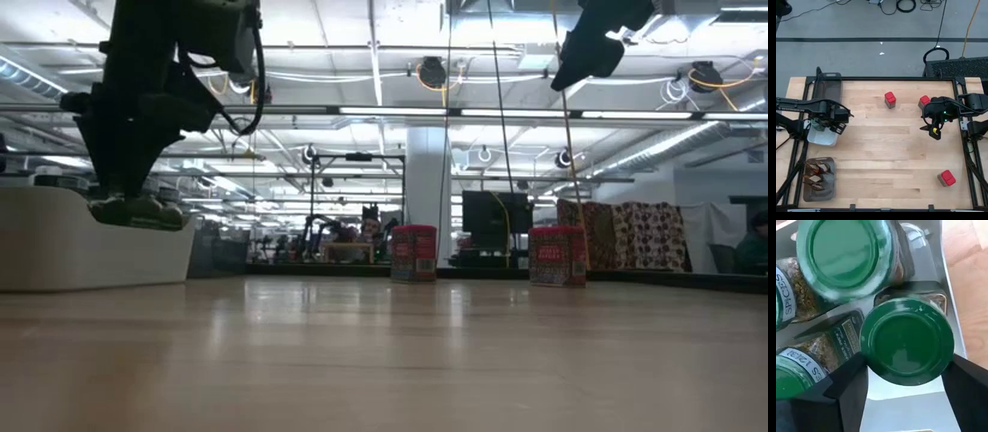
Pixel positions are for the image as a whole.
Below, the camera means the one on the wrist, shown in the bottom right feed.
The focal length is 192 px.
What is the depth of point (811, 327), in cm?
16.1
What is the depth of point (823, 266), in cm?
8.1
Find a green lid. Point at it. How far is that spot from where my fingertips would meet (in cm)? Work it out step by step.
Where the fingertips would meet: pixel (902, 361), depth: about 11.0 cm
Green lid: pixel (872, 358), depth: about 9.1 cm
Forward = object depth - fingertip depth = 9.1 - 11.0 = -1.9 cm
Right of the fingertips: about -1.6 cm
Down from the fingertips: about -0.4 cm
Straight-line distance = sqrt(forward^2 + right^2 + down^2) = sqrt((-1.9)^2 + (-1.6)^2 + (-0.4)^2) = 2.5 cm
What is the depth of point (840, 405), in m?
0.06
